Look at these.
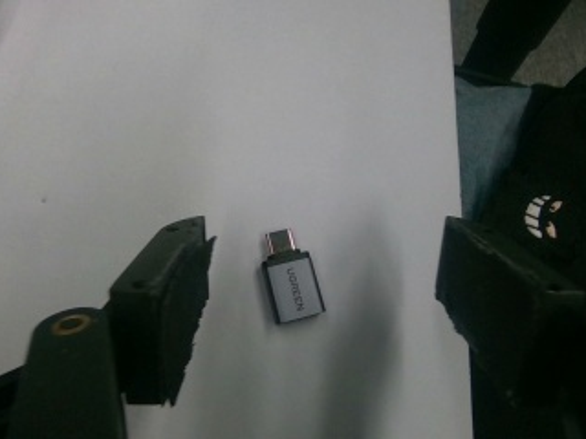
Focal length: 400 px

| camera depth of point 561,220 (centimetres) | 21 |
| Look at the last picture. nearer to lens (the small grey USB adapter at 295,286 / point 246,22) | small grey USB adapter at 295,286 |
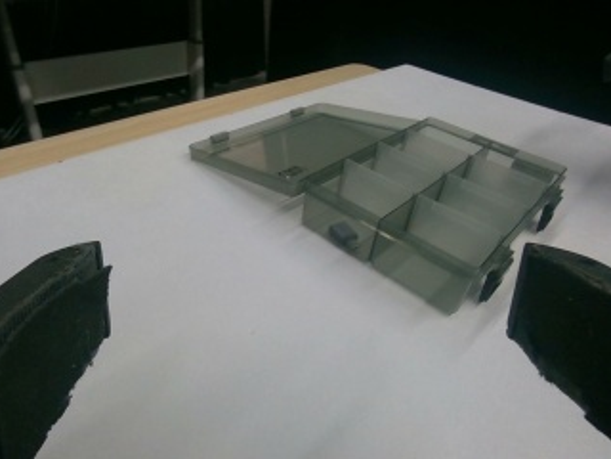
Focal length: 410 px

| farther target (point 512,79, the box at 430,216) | point 512,79 |
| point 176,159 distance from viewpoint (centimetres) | 37 |
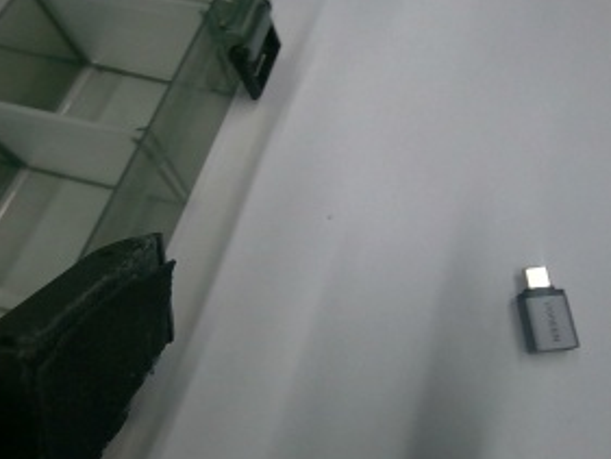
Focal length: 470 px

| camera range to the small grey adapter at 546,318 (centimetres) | 14 |
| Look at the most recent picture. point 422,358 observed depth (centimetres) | 14 |
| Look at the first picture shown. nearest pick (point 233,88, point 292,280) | point 292,280 |
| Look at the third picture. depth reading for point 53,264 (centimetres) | 16 |
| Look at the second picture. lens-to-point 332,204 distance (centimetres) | 28 |
